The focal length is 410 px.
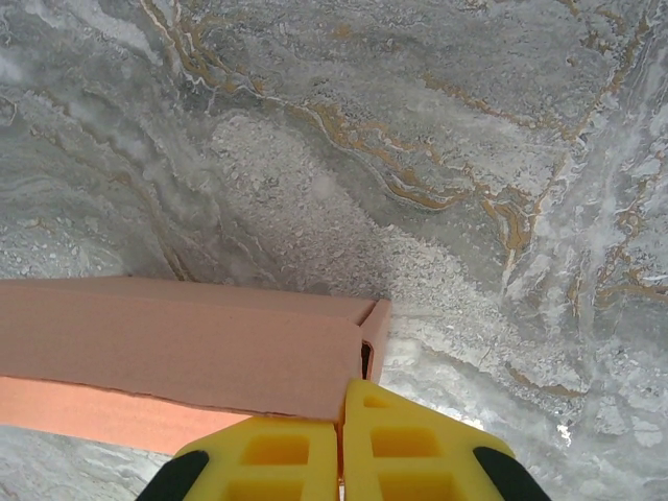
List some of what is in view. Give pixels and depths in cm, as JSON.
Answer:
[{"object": "paper box", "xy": [177, 344], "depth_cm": 9.1}]

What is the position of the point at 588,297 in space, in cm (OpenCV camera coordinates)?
(12.0, 2.2, 19.1)

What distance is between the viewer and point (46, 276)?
0.802ft

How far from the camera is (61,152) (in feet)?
0.758

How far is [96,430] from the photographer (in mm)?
94

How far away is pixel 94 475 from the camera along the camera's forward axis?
10.18 inches

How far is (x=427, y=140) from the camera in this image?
19.5 cm

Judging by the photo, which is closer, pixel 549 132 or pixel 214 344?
pixel 214 344

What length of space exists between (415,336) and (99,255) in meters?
0.185

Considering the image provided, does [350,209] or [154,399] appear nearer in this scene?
[154,399]

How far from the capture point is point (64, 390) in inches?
3.50

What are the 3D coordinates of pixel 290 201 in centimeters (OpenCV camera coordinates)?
(-2.3, -2.5, 21.1)

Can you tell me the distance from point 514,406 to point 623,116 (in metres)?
0.145

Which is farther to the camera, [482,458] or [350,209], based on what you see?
[350,209]

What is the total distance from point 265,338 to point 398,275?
0.123 m

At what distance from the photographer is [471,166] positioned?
0.632 ft

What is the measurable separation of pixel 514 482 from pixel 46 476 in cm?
32.3

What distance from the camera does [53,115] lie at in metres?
0.228
